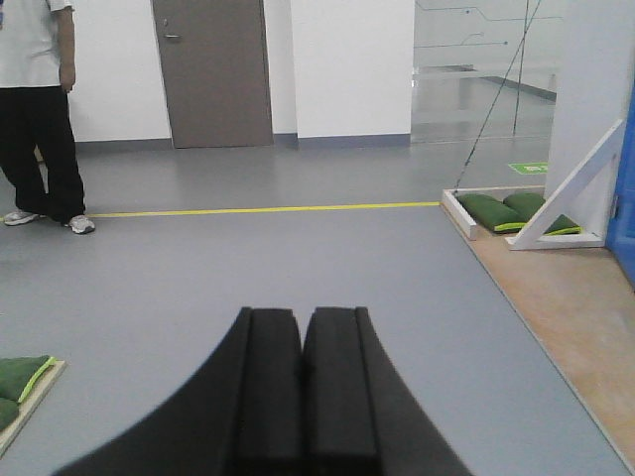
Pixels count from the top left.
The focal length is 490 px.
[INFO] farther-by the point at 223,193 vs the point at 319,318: 3.0m.
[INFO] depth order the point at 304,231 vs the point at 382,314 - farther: The point at 304,231.
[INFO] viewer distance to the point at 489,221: 2.3m.
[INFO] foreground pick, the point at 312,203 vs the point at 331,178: The point at 312,203.
